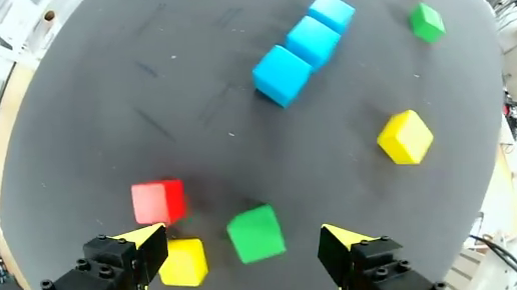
How wide is the green cube near (255,233) where the fingers would close on it, in centimetres? Round it. Format: JSON
Answer: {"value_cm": 3}
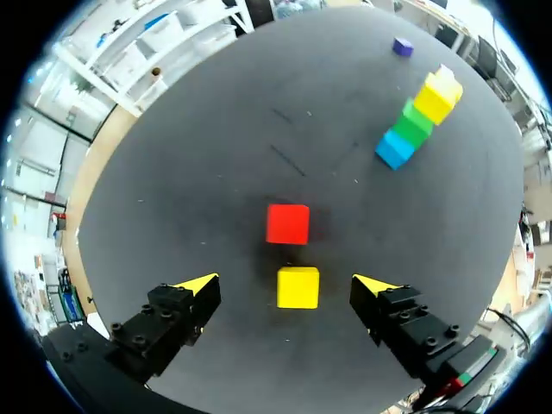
How wide is the red cube near (287,223) where the fingers would close on it, in centimetres? Round it. Format: JSON
Answer: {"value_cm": 3}
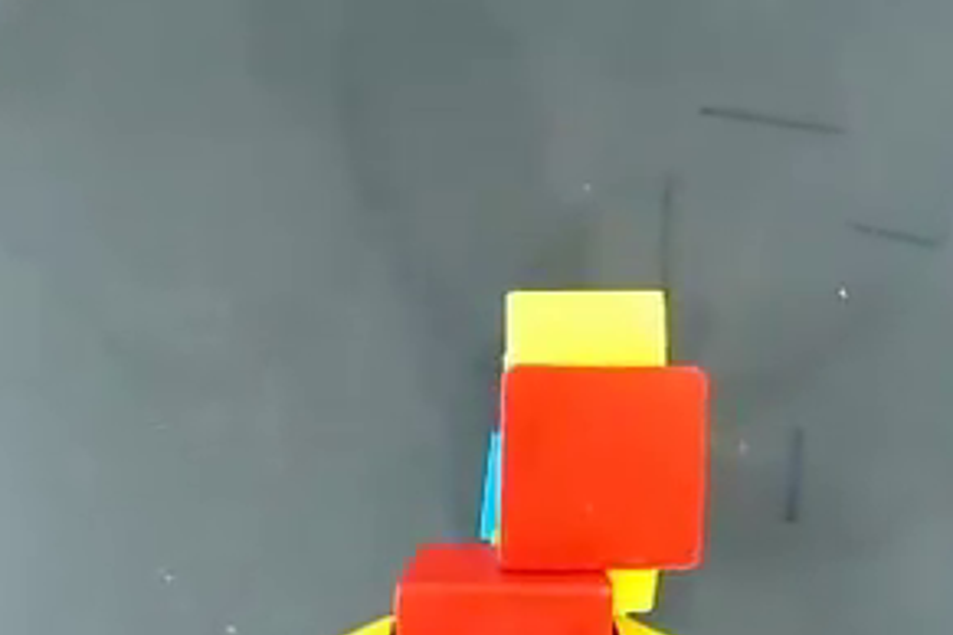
How wide is the placed red cube near (604,459) where the fingers would close on it, in centimetres? Round it. Format: JSON
Answer: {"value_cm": 3}
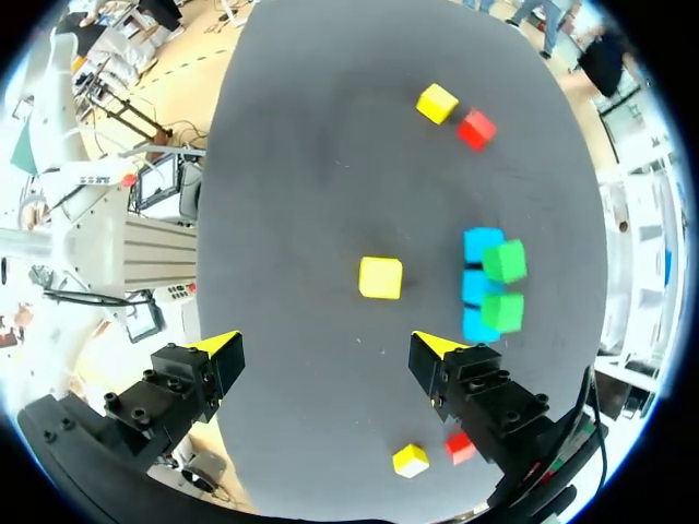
How wide is the lone yellow cube near (381,276) where the fingers would close on it, in centimetres? Round it. Format: JSON
Answer: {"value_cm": 4}
